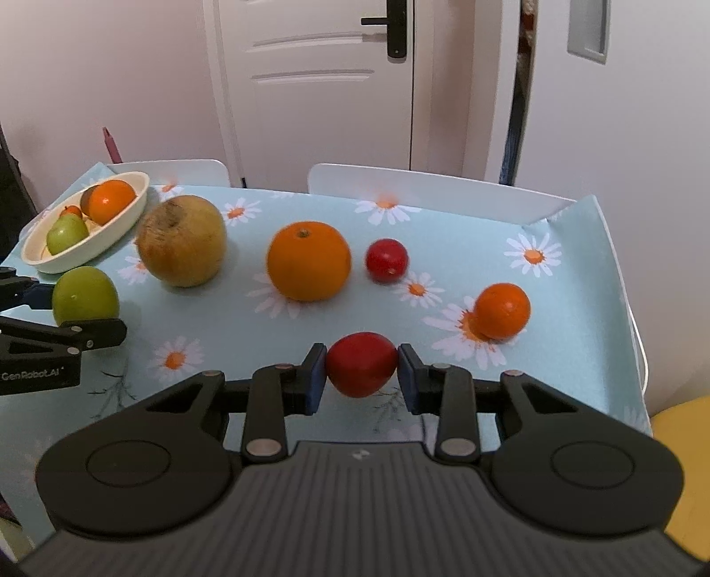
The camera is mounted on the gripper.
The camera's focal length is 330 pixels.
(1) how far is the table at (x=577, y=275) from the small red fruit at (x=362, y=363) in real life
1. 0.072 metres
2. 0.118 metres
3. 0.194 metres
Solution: 3. 0.194 metres
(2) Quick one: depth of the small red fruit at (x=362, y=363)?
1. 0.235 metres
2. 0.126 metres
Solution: 2. 0.126 metres
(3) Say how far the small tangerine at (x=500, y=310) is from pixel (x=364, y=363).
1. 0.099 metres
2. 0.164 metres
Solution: 1. 0.099 metres
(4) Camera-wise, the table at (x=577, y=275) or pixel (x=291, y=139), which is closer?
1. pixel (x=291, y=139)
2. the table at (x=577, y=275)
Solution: 2. the table at (x=577, y=275)
